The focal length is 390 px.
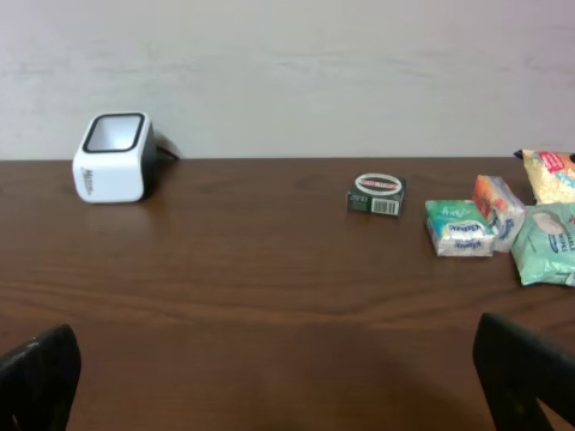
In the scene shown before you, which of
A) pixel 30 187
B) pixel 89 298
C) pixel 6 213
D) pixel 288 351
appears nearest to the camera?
pixel 288 351

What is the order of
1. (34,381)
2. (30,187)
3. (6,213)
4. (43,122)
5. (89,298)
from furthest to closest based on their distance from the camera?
(43,122) → (30,187) → (6,213) → (89,298) → (34,381)

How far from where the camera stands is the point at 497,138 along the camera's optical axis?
23.60 inches

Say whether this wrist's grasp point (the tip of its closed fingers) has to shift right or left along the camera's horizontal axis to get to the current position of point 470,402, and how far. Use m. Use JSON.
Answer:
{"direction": "right", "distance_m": 0.126}

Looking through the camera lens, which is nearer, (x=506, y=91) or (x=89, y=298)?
(x=89, y=298)

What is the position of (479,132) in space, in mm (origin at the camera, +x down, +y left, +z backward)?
(-125, -287, -593)

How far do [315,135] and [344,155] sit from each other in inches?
2.19

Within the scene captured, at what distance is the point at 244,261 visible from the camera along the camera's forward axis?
392mm

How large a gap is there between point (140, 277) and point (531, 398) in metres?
0.351

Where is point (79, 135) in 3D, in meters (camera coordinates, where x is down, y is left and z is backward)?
(-0.126, 0.329, -0.596)

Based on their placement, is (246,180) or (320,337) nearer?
(320,337)

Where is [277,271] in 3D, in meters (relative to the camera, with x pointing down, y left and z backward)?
(0.054, 0.010, -0.379)

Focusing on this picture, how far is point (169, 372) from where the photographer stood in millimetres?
282

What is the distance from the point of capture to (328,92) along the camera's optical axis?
55.8cm

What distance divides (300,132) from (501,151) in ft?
1.021

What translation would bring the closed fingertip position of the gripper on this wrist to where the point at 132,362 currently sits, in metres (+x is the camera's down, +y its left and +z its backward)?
(0.077, 0.113, -0.194)

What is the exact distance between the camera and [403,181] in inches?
18.75

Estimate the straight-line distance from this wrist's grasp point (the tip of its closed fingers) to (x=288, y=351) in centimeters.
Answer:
21.5

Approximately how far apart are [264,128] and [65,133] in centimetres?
31.5

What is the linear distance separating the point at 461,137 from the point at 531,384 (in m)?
0.581

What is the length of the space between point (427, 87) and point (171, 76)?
36.3 cm

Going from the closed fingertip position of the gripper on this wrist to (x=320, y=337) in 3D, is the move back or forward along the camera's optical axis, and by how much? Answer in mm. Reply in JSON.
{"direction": "forward", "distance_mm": 216}

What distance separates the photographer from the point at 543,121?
587 mm

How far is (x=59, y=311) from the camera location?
33.3 centimetres

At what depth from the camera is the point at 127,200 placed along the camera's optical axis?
1.614 feet

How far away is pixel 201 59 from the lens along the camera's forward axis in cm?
53.4

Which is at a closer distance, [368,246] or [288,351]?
[288,351]
